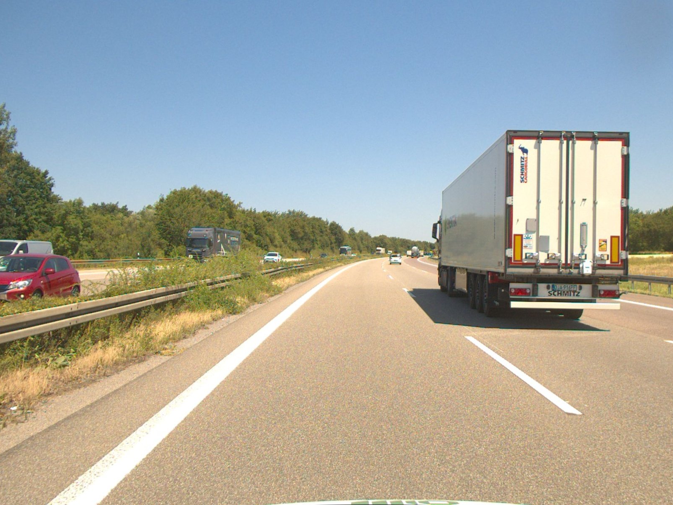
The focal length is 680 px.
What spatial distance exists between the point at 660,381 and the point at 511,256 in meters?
5.69

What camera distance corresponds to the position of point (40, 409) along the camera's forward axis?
22.2ft

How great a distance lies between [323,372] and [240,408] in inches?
83.0

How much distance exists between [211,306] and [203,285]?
93 centimetres

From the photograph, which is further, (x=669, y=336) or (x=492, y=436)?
(x=669, y=336)

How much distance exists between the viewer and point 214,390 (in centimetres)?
755

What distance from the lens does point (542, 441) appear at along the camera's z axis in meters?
5.63

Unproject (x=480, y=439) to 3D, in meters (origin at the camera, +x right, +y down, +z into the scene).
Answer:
(1.20, 1.49, 5.62)

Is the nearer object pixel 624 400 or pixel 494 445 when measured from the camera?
pixel 494 445

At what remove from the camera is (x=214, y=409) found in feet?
21.8

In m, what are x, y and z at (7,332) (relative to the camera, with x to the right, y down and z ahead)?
(-3.86, 0.90, 8.18)

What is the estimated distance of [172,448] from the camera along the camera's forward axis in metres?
5.37

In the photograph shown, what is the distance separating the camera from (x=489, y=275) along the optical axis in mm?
17206

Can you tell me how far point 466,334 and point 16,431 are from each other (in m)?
8.75

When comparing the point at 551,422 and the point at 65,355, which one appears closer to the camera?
the point at 551,422

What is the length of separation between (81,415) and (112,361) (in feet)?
9.46

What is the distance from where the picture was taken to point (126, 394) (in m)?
7.44

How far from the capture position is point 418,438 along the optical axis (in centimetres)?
567

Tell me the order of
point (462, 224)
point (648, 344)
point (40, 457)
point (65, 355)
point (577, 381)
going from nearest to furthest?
point (40, 457)
point (577, 381)
point (65, 355)
point (648, 344)
point (462, 224)

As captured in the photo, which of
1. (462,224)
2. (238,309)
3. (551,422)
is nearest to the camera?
(551,422)

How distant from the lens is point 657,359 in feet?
33.2

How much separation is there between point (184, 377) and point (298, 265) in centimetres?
3891

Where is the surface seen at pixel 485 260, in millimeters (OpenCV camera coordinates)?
(3791, 190, 17178)
